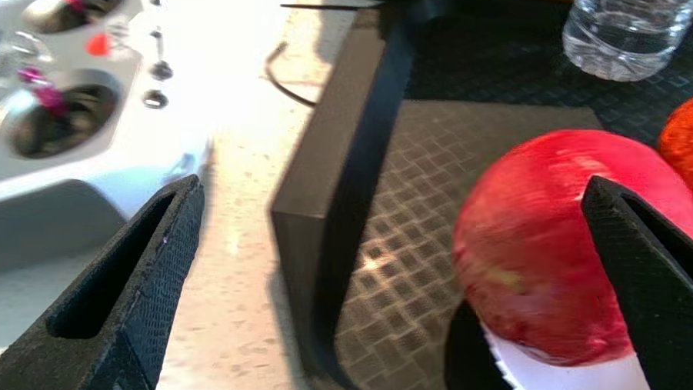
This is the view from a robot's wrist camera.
Operator: For this image, determine the depth of the red apple seen at [529, 251]. (Unit: centimeters) A rough figure will do. Tell me briefly.
Robot: Close to 15 centimetres.
Operator: Quick one: depth of the black tray seen at [330, 180] in centimeters? A rough figure will do. Tell me briefly.
Robot: Maybe 22 centimetres.
Operator: Work out how far the red apple seen at [529, 251] is from the white controller seen at [7, 103]. (Unit: centimeters) A rough figure will do. Tell me briefly.
Robot: Roughly 22 centimetres in a straight line.
Operator: Determine whether the spot at pixel [259, 236] is positioned farther from the camera than the counter seen at [230, 358]. Return a boolean.
Robot: true
Operator: Distance of the white controller seen at [7, 103] from the lens in centimeters? A rough figure will do. Tell me briefly.
Robot: Depth: 22 centimetres.
Operator: i need the depth for the spot at pixel [207, 1]
(Unit: centimeters) A rough figure will do. Tell me briefly.
Robot: About 39 centimetres.
Operator: what is distance of the spot at pixel [119, 205] to the camera
(Unit: centimeters) A rough figure will do. Tell me briefly.
Robot: 20 centimetres from the camera.
Operator: How far is the spot at pixel [13, 155] from me, looking through this camera in centimeters? A rough figure will do. Tell me briefly.
Robot: About 20 centimetres from the camera.
